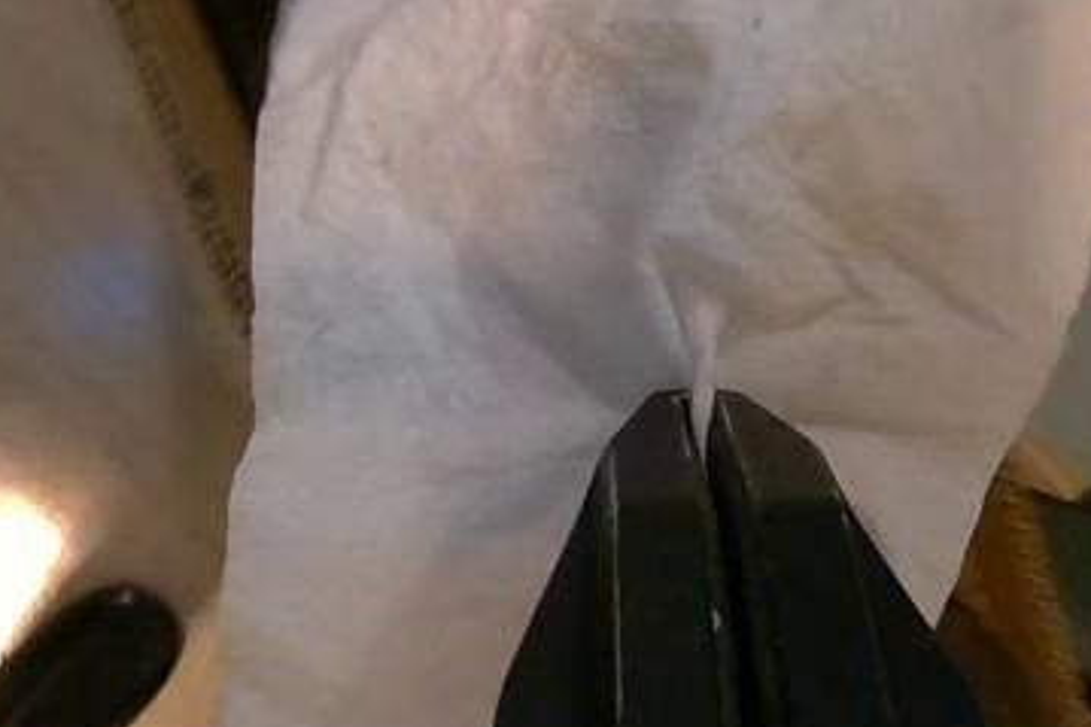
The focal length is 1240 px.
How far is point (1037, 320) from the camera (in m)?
0.12
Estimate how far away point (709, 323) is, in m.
0.11
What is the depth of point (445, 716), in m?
0.12
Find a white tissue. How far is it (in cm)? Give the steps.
Location: (657, 196)
Edges: (252, 269), (1064, 334)
Apparent size = √((1064 - 252)² + (334 - 269)²) = 815 px
True size ≈ 7.9 cm
Distance from the camera = focal length × true size / apparent size = 1240 × 7.9 / 815 = 12.0 cm
